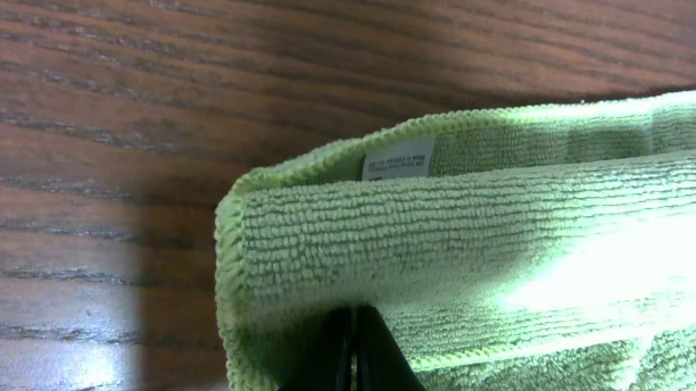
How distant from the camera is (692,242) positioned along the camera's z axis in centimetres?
10.8

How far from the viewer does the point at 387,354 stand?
2.63 inches

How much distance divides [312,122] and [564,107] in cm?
8.4

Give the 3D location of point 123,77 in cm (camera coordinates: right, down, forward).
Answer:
(-5.2, -2.7, 8.5)

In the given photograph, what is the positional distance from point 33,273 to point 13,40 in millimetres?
50

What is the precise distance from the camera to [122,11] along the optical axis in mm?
84

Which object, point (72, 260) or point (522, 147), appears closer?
point (72, 260)

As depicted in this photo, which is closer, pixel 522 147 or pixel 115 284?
pixel 115 284

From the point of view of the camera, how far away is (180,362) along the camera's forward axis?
0.091 m

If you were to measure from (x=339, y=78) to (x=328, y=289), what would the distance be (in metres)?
0.056

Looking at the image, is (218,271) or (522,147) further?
(522,147)

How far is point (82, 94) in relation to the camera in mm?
83

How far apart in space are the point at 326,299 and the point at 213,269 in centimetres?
3.1

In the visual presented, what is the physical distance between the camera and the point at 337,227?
7.9 cm

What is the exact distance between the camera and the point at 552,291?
0.102m

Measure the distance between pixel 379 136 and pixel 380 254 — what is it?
0.109ft

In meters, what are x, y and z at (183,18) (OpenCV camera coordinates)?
(-0.039, -0.042, 0.088)

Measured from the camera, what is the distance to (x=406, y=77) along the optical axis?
0.106 metres

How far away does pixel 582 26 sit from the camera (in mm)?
124

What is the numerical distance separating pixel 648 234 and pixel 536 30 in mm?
71

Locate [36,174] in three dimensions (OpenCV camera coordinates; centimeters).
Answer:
(-6.8, -0.5, 8.1)
